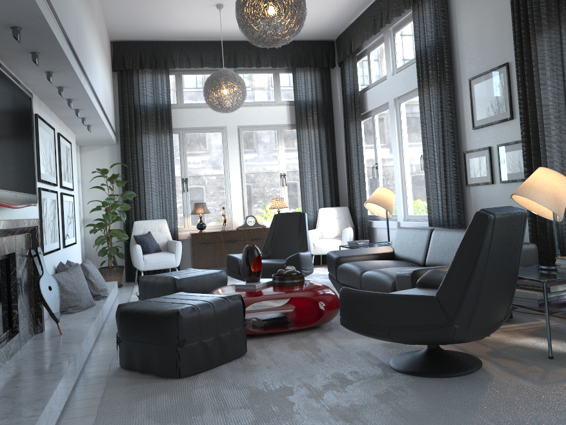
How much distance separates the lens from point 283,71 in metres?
8.35

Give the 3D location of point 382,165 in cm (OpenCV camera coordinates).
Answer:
(130, -62, 745)

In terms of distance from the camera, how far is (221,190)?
8.17 metres

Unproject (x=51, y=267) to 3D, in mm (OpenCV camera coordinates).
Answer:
(-1907, 447, 4736)

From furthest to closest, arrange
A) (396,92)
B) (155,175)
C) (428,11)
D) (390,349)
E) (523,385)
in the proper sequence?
(155,175), (396,92), (428,11), (390,349), (523,385)

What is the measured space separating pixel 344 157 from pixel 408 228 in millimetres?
3557

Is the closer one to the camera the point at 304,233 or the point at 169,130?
the point at 304,233

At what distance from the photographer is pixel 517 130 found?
4.56m

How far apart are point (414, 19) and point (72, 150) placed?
13.0 feet

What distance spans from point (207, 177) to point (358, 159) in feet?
7.04

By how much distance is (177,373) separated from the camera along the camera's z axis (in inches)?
123

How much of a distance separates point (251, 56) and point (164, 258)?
3.10m

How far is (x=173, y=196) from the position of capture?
7.87 metres

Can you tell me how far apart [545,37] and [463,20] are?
1334 mm

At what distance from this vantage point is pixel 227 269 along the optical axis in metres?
5.67

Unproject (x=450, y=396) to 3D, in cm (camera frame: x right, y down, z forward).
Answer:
(74, 81, 258)

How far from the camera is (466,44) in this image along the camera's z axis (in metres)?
5.16

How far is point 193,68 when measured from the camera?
807cm

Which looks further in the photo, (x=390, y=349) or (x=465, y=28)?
(x=465, y=28)

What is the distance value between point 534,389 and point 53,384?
216 centimetres

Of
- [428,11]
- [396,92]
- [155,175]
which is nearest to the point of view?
[428,11]

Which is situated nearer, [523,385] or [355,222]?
[523,385]

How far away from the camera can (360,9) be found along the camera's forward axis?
280 inches
